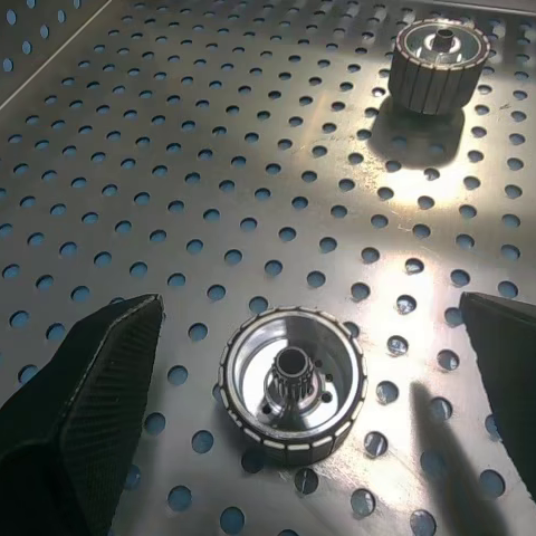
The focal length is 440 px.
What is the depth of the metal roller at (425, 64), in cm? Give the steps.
Real size ≈ 3.3 cm
Endpoints: (393, 58), (479, 75)
Size in the image = √((479 − 393)² + (75 − 58)²) = 88 px
Distance from the camera = focal length × real size / size in the image = 440 × 3.3 / 88 = 16.5 cm
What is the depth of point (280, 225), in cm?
15.4
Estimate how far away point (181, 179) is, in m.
0.168
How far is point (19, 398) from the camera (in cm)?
6.4
